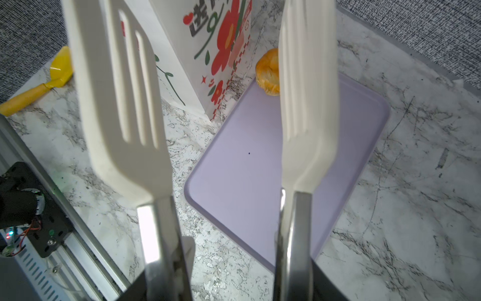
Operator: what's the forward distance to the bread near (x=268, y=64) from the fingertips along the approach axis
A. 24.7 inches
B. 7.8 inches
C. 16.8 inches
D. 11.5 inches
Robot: D
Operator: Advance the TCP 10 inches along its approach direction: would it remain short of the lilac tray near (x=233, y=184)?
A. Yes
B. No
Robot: B
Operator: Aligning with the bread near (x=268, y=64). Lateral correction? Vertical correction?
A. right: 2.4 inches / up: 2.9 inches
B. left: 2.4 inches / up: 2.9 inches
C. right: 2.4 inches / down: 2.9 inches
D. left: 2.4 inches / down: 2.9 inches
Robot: A
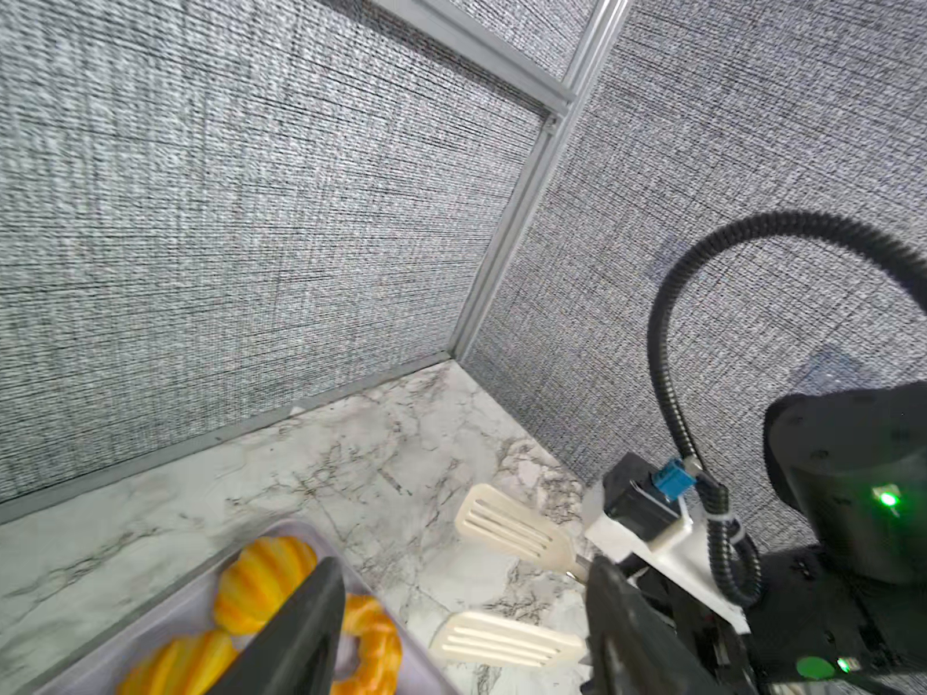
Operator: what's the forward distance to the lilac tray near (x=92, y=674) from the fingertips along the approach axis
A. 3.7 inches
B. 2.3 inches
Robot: A
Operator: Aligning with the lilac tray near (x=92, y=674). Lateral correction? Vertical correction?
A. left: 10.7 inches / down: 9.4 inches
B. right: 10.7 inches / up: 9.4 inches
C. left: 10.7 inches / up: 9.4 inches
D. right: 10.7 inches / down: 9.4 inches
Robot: A
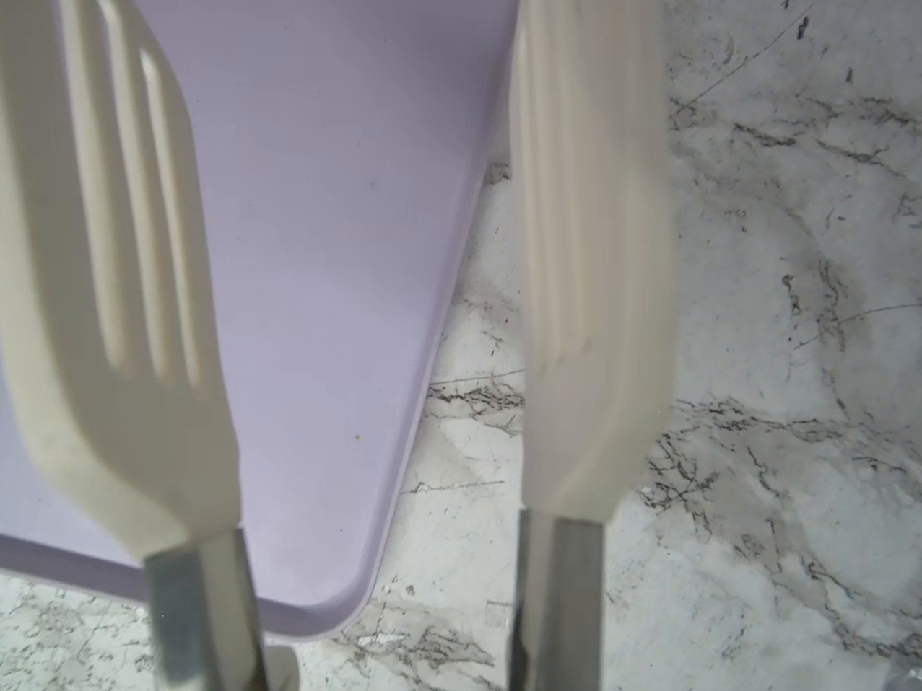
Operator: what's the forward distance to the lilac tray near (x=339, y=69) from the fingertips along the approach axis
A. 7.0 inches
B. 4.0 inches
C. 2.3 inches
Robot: A
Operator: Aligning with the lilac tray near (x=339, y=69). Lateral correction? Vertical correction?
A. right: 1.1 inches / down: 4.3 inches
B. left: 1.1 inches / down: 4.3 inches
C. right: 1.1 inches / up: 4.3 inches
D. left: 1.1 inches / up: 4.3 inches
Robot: D
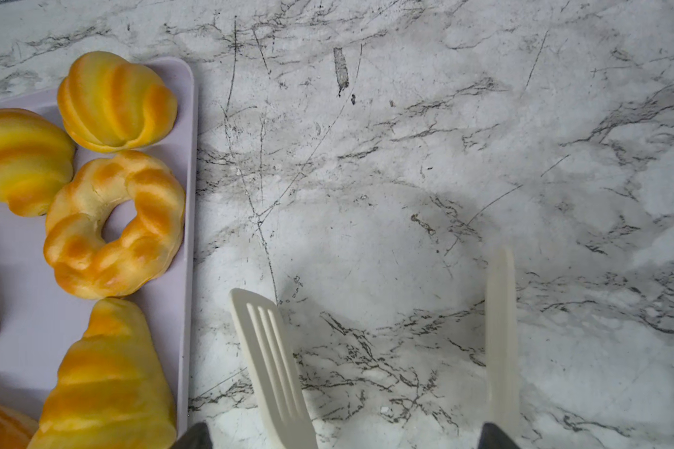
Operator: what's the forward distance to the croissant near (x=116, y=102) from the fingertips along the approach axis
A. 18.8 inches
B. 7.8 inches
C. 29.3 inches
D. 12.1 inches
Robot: B
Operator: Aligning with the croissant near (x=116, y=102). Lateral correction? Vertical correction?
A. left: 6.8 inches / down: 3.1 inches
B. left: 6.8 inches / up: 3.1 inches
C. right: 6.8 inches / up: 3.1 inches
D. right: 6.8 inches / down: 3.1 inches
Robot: B
